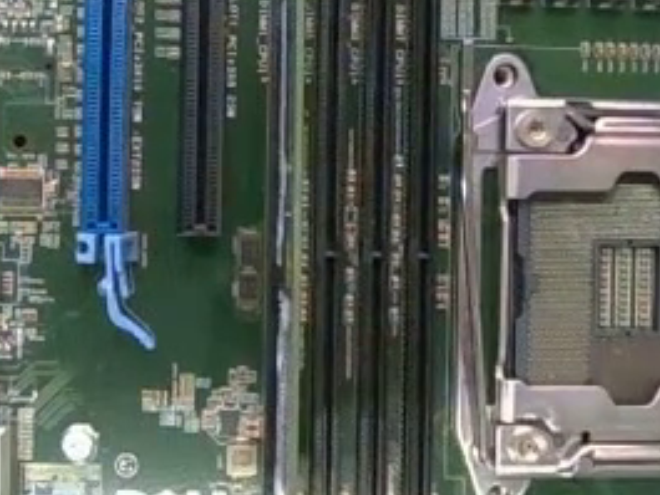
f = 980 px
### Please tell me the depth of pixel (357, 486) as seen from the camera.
~22.2 centimetres

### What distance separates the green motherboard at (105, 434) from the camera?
~21.8 centimetres

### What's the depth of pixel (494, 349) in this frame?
~22.5 centimetres

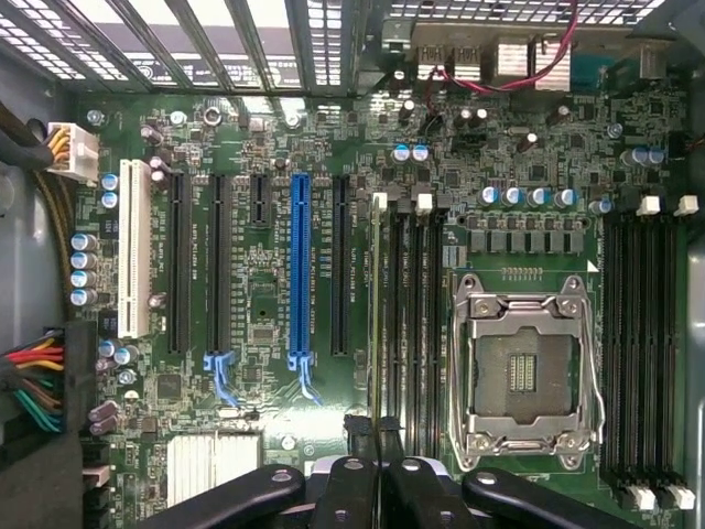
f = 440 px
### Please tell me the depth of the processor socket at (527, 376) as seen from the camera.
~22.9 centimetres

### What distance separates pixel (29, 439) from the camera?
~18.7 centimetres

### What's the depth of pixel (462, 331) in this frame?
~22.8 centimetres

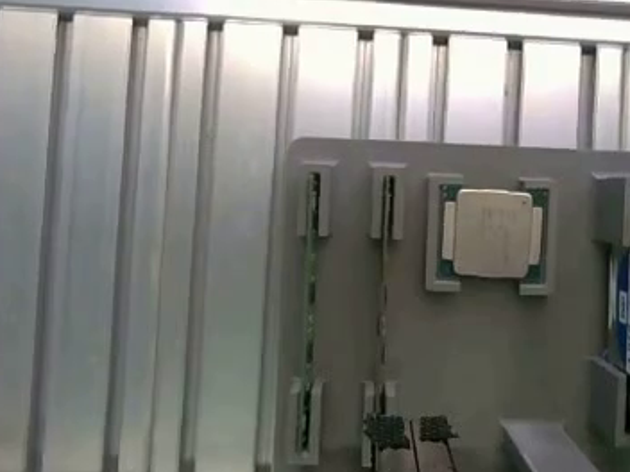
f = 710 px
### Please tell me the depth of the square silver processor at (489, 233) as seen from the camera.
~34.6 centimetres

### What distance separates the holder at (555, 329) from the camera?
~35.9 centimetres

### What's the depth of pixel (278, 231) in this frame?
~37.3 centimetres

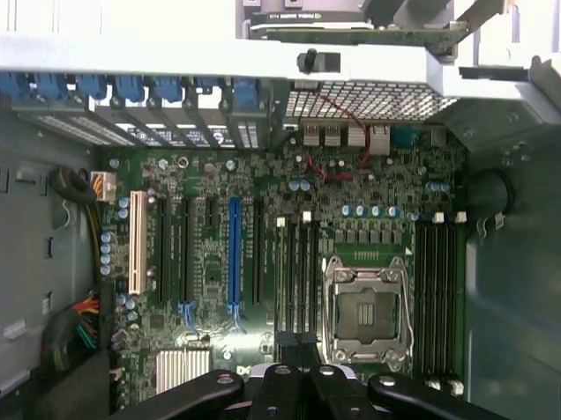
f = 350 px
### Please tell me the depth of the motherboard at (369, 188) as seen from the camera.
~31.5 centimetres

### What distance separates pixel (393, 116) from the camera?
~27.3 centimetres

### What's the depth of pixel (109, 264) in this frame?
~30.0 centimetres

